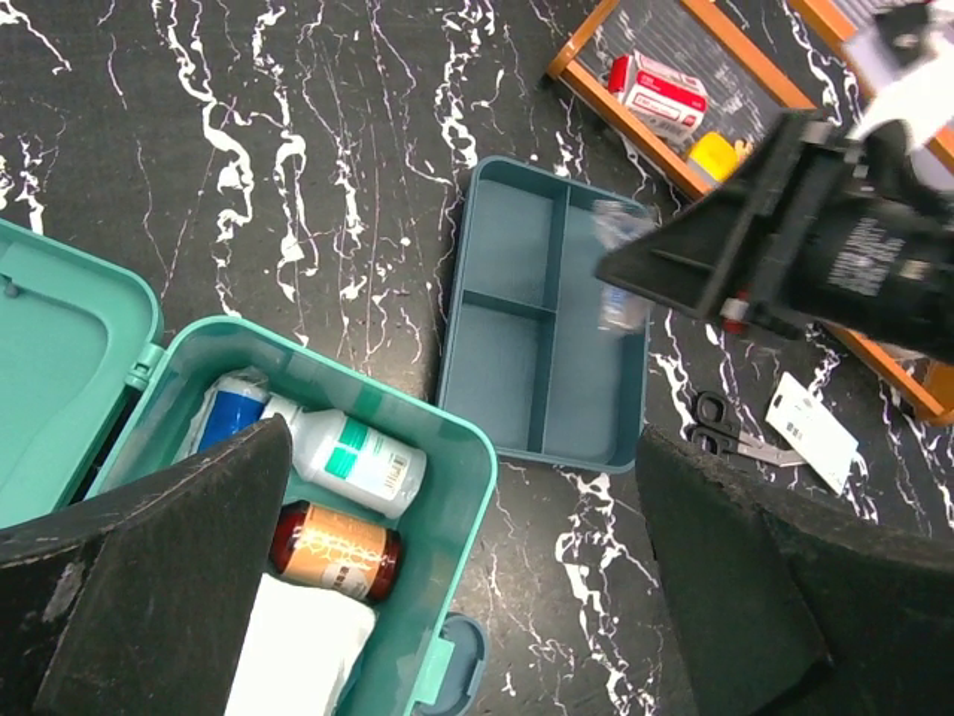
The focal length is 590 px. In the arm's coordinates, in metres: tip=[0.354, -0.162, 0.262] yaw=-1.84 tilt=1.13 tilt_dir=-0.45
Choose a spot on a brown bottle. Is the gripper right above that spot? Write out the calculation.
Brown bottle: at (336, 549)
Where the gripper would land: (337, 468)
Gap right in the picture ≈ 0.001 m
Gap up in the picture ≈ -0.044 m
Picture right, in the arm's axes = (cos(yaw), sin(yaw)) = (cos(-1.84), sin(-1.84)) = (-0.266, -0.964)
Picture up, in the arm's axes = (-sin(yaw), cos(yaw)) = (0.964, -0.266)
Move = gap right * picture right + gap up * picture up = 0.001 * (-0.266, -0.964) + (-0.044) * (0.964, -0.266) = (-0.043, 0.011) m
New position = tip + move = (0.354, -0.162) + (-0.043, 0.011) = (0.311, -0.151) m
Length of the move = sqrt((-0.043)^2 + 0.011^2) = 0.044 m
Lined up (within 0.02 m)? 0.044 >= 0.02, so no
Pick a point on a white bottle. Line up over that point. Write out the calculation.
White bottle: at (358, 463)
Where the gripper would land: (337, 468)
Gap right in the picture ≈ 0.012 m
Gap up in the picture ≈ 0.003 m
Picture right, in the arm's axes = (cos(yaw), sin(yaw)) = (cos(-1.84), sin(-1.84)) = (-0.266, -0.964)
Picture up, in the arm's axes = (-sin(yaw), cos(yaw)) = (0.964, -0.266)
Move = gap right * picture right + gap up * picture up = 0.012 * (-0.266, -0.964) + 0.003 * (0.964, -0.266) = (0.000, -0.012) m
New position = tip + move = (0.354, -0.162) + (0.000, -0.012) = (0.354, -0.174) m
Length of the move = sqrt(0.000^2 + (-0.012)^2) = 0.012 m
Lined up to begin with (within 0.02 m)? 0.012 < 0.02, so yes
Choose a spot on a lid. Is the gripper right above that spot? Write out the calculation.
Lid: at (60, 388)
Where the gripper would land: (337, 468)
Gap right in the picture ≈ -0.131 m
Gap up in the picture ≈ 0.029 m
Picture right, in the arm's axes = (cos(yaw), sin(yaw)) = (cos(-1.84), sin(-1.84)) = (-0.266, -0.964)
Picture up, in the arm's axes = (-sin(yaw), cos(yaw)) = (0.964, -0.266)
Move = gap right * picture right + gap up * picture up = -0.131 * (-0.266, -0.964) + 0.029 * (0.964, -0.266) = (0.063, 0.119) m
New position = tip + move = (0.354, -0.162) + (0.063, 0.119) = (0.417, -0.043) m
Length of the move = sqrt(0.063^2 + 0.119^2) = 0.135 m
Lined up (within 0.02 m)? 0.135 >= 0.02, so no
